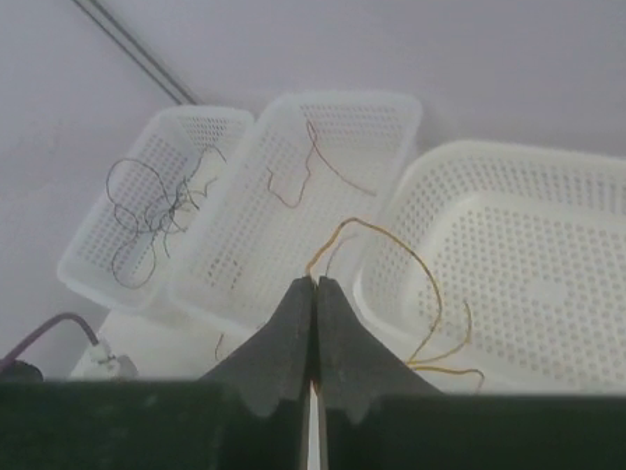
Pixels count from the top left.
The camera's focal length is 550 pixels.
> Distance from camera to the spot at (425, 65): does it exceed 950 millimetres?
no
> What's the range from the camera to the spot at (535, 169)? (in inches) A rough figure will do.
23 inches
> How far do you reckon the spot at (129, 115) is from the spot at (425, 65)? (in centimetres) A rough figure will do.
57 centimetres
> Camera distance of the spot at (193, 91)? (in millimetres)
984 millimetres
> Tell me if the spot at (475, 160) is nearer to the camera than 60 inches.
yes
